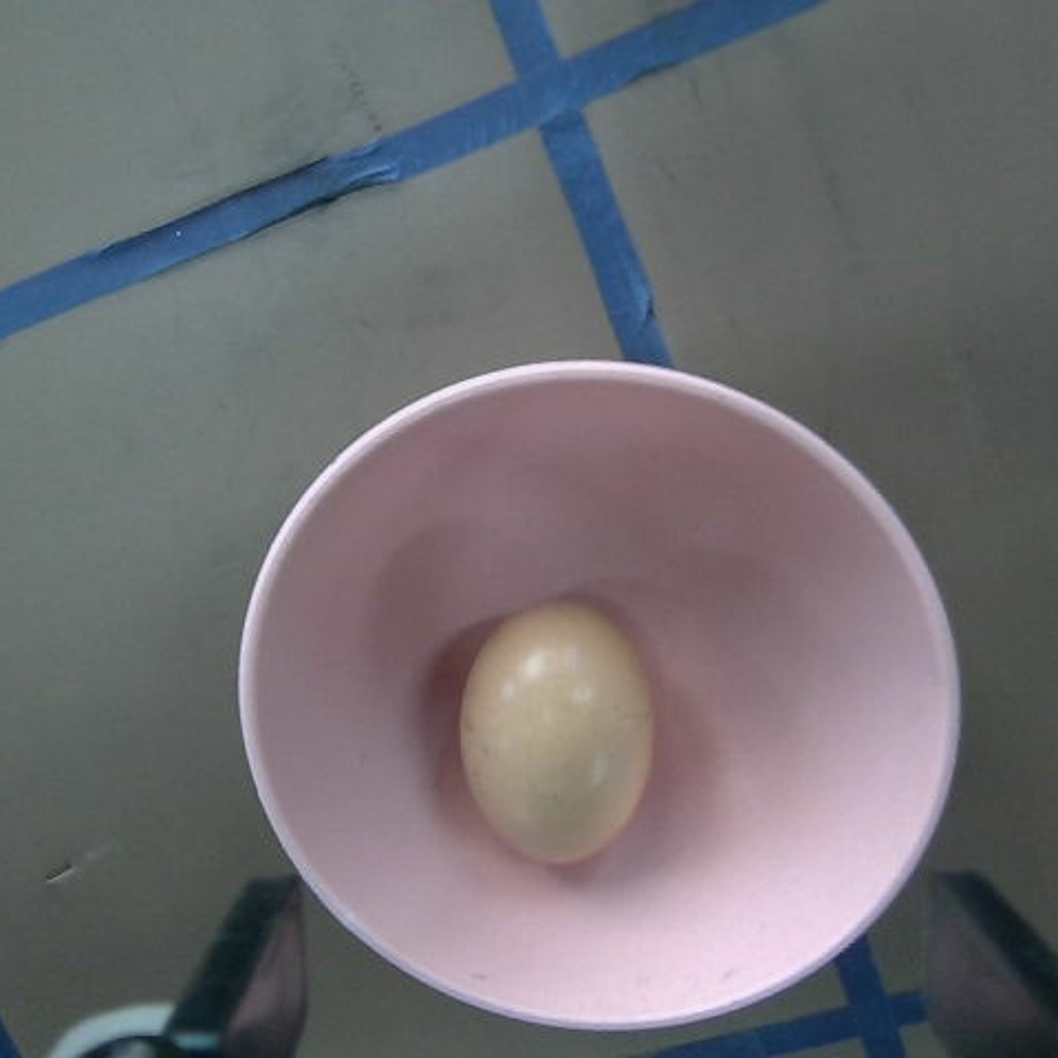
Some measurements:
Edge to edge, the egg spans 4.2 cm.
The camera is separated from the small round pink plastic bowl by 22.7 cm.
The image puts the egg at a depth of 21.4 cm.
